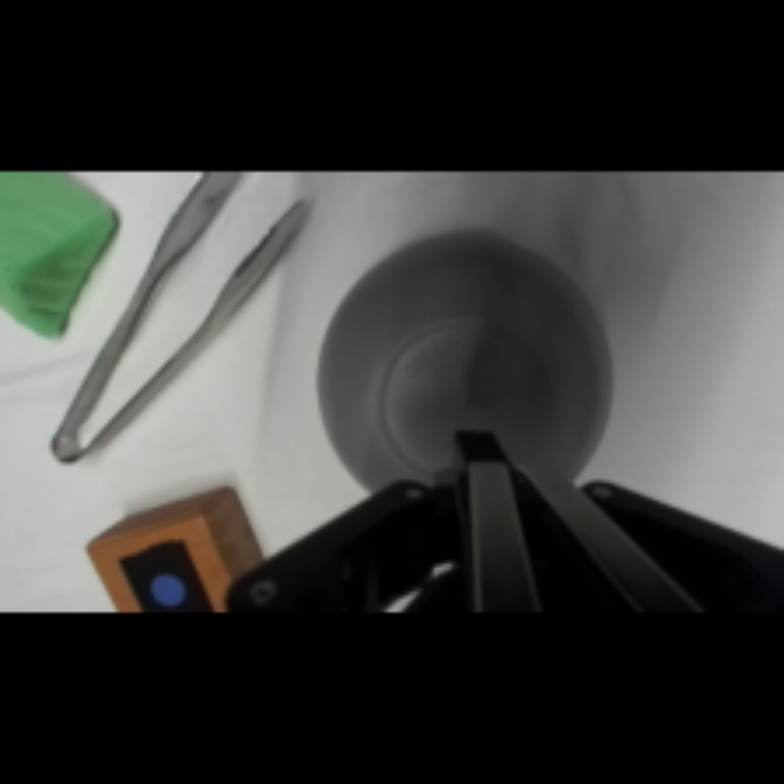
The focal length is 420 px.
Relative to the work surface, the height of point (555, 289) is 0.05 m.
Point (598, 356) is 0.05 m above the work surface.
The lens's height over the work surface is 0.26 m.
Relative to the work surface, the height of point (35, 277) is 0.03 m.
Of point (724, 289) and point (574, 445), point (724, 289) is lower.
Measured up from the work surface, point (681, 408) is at 0.00 m.
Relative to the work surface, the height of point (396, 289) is 0.04 m.
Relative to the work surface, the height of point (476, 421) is 0.06 m.
